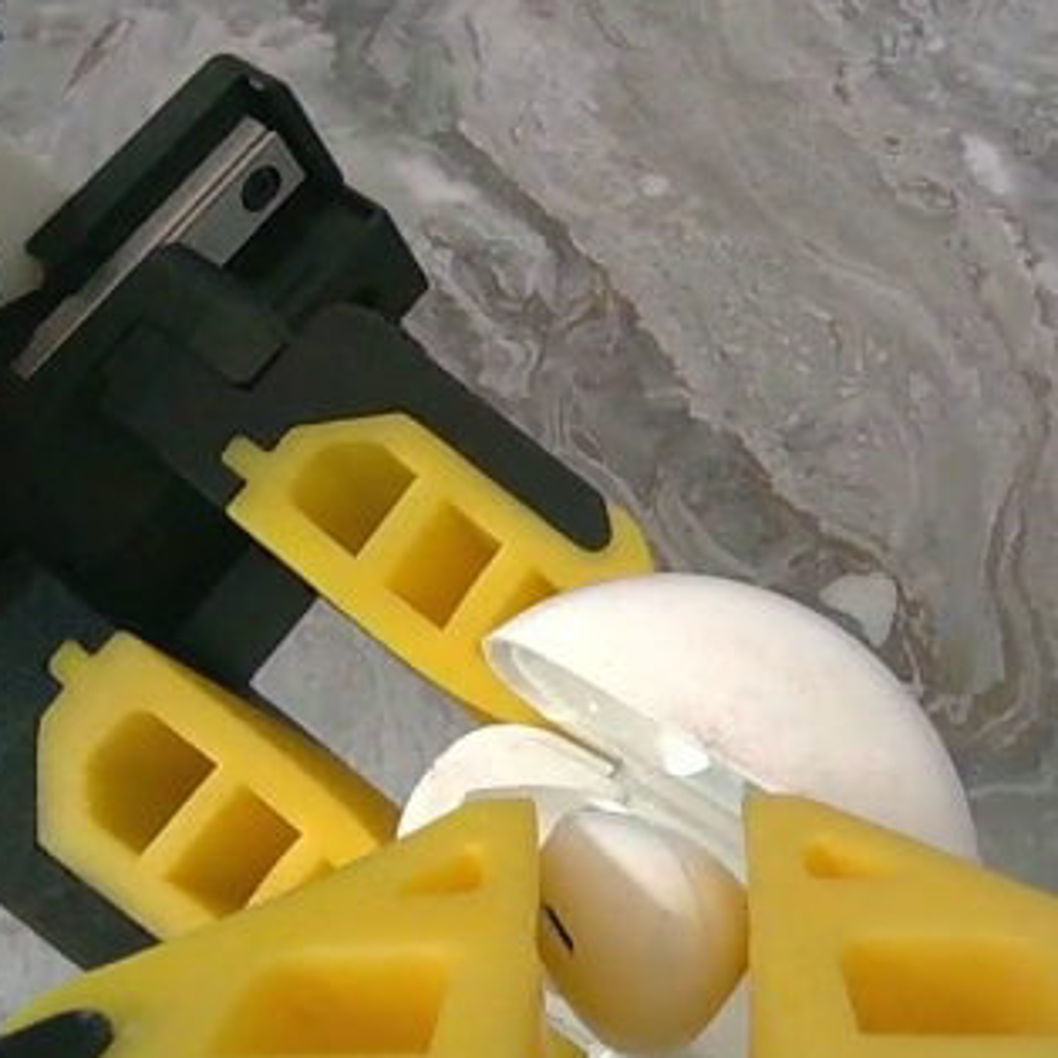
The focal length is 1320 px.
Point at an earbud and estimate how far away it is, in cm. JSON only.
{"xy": [638, 918], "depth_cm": 9.2}
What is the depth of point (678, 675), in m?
0.096
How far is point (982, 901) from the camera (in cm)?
7.4
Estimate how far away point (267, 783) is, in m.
0.115
